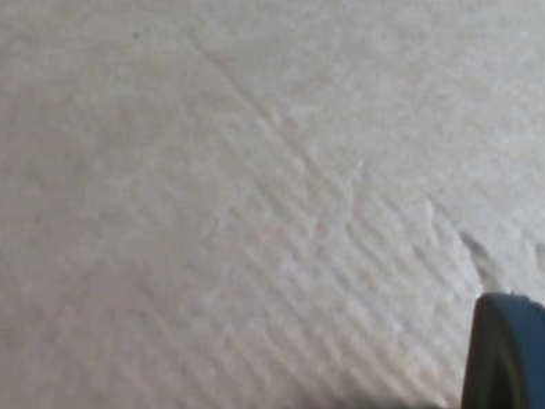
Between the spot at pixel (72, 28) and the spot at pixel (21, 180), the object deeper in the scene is the spot at pixel (72, 28).
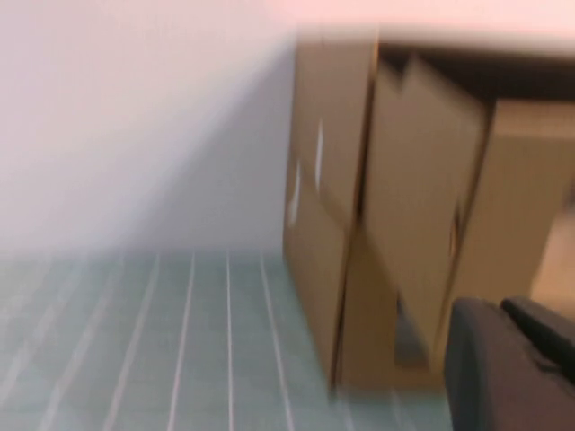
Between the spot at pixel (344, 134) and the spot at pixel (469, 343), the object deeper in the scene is the spot at pixel (344, 134).
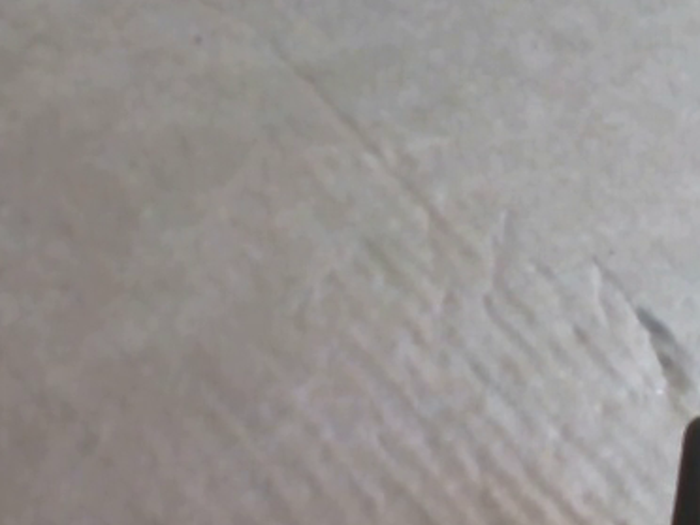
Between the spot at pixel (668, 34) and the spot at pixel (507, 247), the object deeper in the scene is the spot at pixel (668, 34).
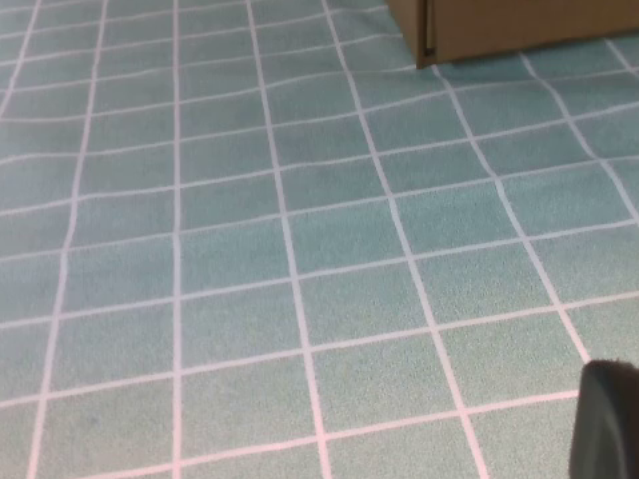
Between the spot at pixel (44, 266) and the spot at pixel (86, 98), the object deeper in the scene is the spot at pixel (86, 98).
